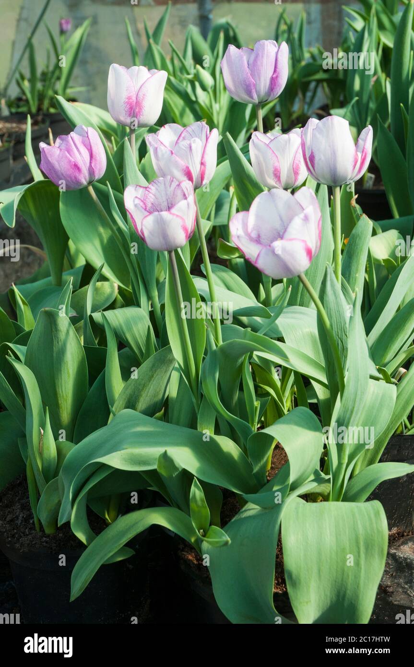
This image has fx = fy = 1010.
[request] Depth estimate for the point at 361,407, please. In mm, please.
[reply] 803
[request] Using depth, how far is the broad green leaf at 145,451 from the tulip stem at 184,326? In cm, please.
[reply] 10.9
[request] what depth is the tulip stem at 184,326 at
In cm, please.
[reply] 83.2
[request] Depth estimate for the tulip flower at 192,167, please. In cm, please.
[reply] 77.9
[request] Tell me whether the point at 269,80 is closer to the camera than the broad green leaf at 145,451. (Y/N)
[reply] N
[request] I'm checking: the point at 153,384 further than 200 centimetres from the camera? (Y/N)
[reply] N
